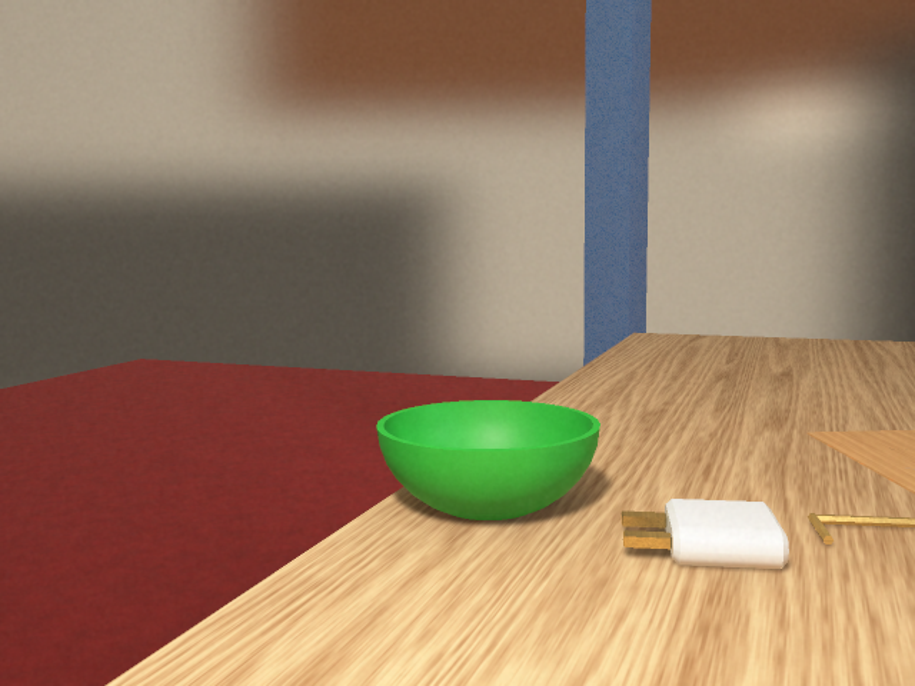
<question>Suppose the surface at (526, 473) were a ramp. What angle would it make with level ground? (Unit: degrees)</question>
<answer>72°</answer>
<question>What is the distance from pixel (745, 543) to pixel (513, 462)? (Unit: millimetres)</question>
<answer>86mm</answer>
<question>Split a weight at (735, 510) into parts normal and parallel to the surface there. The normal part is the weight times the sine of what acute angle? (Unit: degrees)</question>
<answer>90°</answer>
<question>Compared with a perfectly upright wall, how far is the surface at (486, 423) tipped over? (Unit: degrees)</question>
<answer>18°</answer>
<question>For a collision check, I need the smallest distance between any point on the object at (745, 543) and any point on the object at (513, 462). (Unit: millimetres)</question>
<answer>23mm</answer>
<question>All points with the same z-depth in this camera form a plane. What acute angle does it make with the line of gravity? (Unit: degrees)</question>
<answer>8°</answer>
